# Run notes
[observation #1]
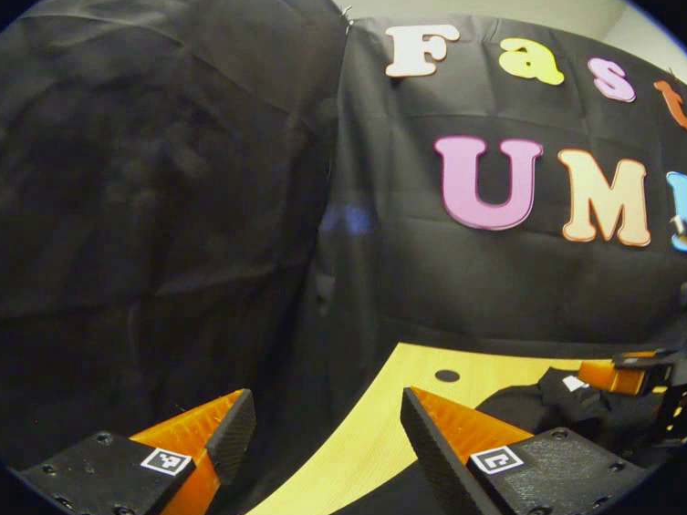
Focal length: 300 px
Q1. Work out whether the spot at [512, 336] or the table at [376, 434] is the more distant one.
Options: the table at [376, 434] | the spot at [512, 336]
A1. the spot at [512, 336]

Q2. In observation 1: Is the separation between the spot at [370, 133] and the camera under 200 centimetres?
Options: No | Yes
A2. Yes

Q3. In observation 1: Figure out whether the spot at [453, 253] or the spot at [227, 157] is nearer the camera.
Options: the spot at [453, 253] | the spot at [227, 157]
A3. the spot at [227, 157]

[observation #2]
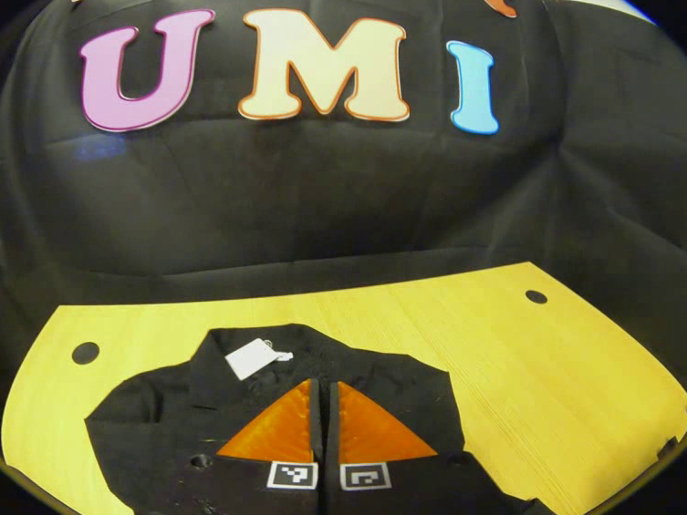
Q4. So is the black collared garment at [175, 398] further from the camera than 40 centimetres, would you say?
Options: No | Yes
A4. No

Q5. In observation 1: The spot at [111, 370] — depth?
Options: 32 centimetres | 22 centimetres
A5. 22 centimetres

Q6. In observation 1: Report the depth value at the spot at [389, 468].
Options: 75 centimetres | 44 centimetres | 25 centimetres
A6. 25 centimetres

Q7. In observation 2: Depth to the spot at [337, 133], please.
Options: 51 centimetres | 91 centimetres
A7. 51 centimetres

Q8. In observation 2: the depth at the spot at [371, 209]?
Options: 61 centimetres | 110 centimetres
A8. 61 centimetres

